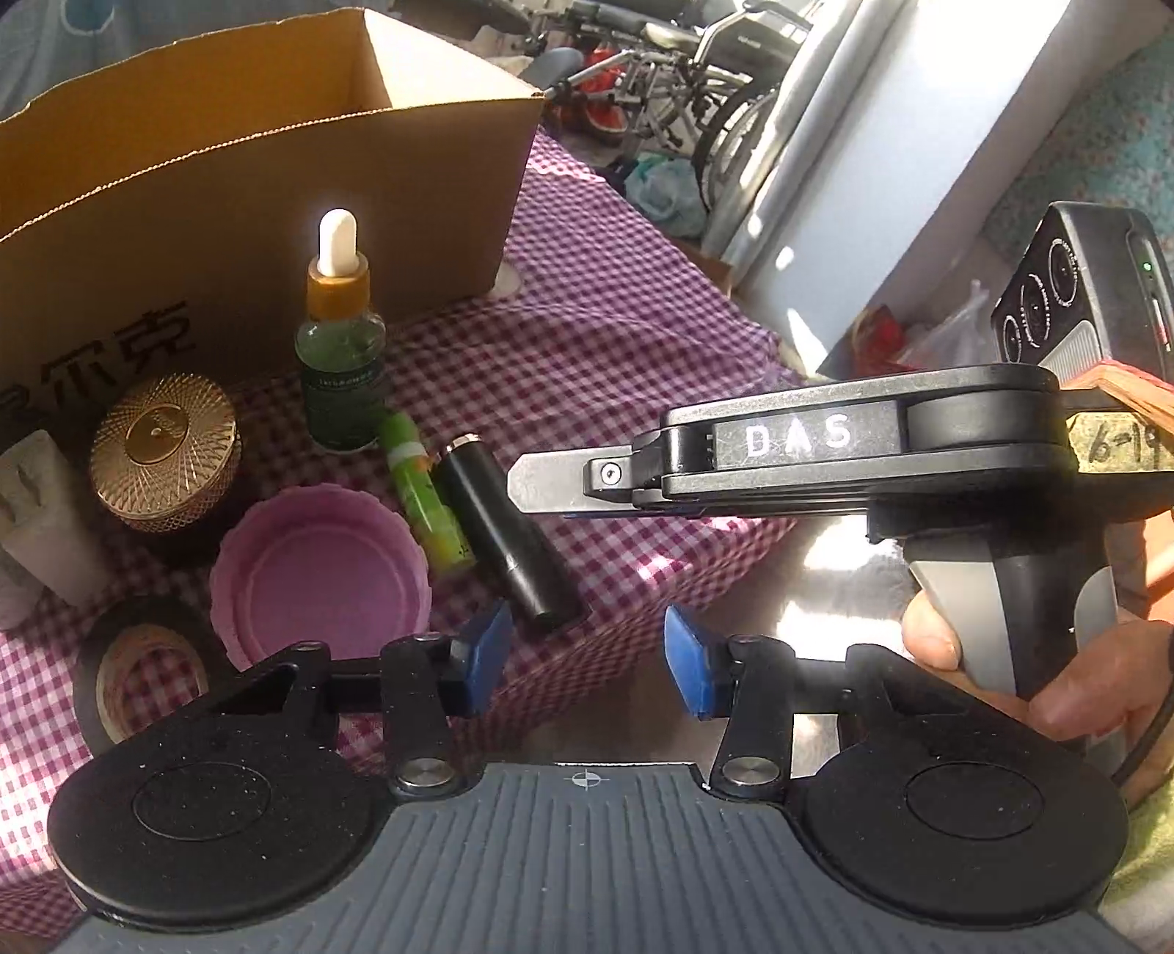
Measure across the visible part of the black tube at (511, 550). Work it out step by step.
Actual size ~ 7.3 cm
Endpoints: (445, 448), (561, 627)
Apparent size = sqrt((561 - 445)**2 + (627 - 448)**2) = 213 px
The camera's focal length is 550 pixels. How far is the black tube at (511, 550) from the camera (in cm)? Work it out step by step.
Distance from the camera = focal length * actual size / apparent size = 550 * 7.3 / 213 = 18.8 cm
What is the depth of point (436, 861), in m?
0.046
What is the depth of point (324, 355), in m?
0.153
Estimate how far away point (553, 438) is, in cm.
22.6
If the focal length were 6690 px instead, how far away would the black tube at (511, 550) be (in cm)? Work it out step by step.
Distance from the camera = focal length * actual size / apparent size = 6690 * 7.3 / 213 = 229.3 cm
